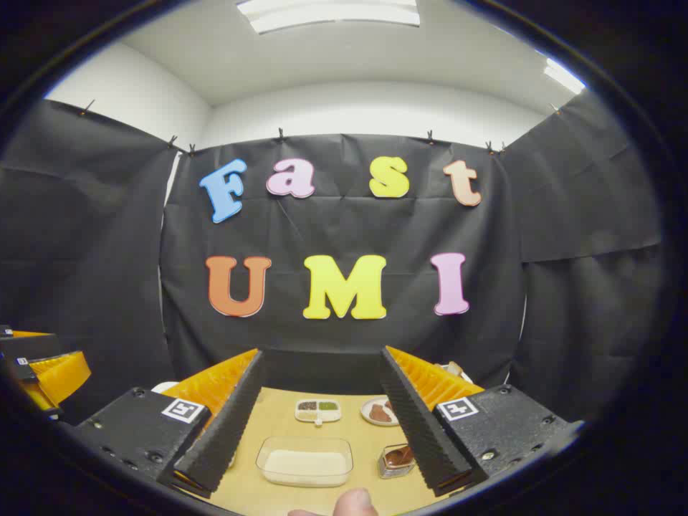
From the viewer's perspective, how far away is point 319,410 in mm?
670

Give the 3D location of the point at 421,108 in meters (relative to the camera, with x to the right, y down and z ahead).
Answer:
(0.683, -1.386, 1.439)

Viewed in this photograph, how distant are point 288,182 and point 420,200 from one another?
0.667 metres

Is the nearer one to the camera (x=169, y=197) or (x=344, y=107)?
(x=169, y=197)

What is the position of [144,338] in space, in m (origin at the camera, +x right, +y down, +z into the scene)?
(-0.933, 0.437, 0.720)

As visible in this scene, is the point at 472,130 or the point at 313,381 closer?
the point at 313,381

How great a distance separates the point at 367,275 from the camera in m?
1.012

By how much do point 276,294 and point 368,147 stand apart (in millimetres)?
1004

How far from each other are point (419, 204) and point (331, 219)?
0.448m

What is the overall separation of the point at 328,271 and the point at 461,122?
172.1cm

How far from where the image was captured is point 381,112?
4.720 ft

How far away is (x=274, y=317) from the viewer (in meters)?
0.954

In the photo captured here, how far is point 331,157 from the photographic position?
3.681ft

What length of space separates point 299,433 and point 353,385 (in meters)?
0.411

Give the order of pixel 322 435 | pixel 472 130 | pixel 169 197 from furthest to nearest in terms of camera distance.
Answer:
pixel 472 130 > pixel 169 197 > pixel 322 435

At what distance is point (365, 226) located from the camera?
1.058m

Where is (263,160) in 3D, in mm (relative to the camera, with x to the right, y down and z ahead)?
(-414, -595, 1074)

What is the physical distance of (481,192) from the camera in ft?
3.576

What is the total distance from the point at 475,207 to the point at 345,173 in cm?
72.4

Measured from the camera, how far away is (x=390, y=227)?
1062mm

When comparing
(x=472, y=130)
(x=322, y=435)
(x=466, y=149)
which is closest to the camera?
(x=322, y=435)

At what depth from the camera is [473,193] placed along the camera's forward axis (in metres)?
1.088

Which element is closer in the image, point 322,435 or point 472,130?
point 322,435
